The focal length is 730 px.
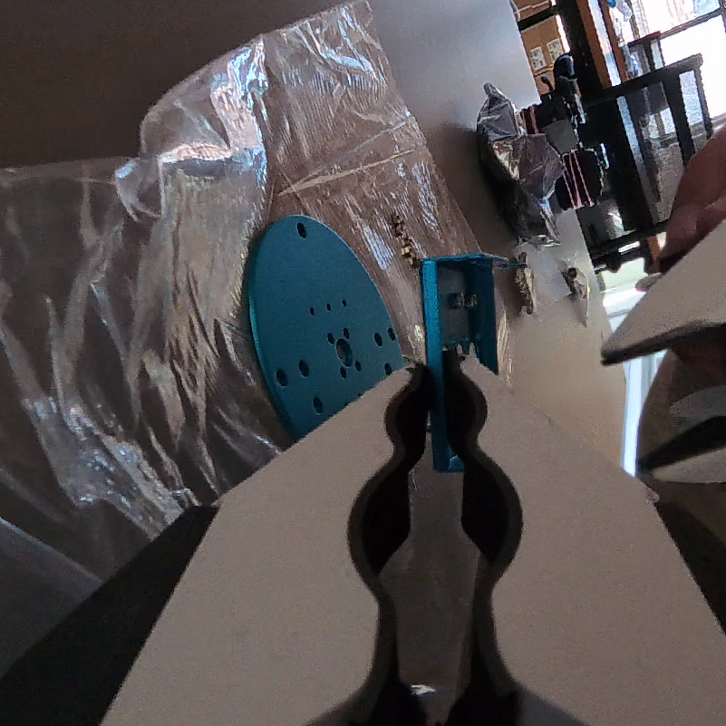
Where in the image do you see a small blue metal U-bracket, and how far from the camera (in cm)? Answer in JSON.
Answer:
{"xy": [457, 309], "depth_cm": 14.9}

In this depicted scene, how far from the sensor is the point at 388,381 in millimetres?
123

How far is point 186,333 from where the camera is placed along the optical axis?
0.153 m

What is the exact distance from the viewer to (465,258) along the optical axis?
148mm

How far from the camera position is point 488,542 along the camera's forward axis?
0.103 meters

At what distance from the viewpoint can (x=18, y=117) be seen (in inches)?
5.46

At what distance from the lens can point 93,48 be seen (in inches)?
6.35

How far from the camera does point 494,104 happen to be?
43.9 cm
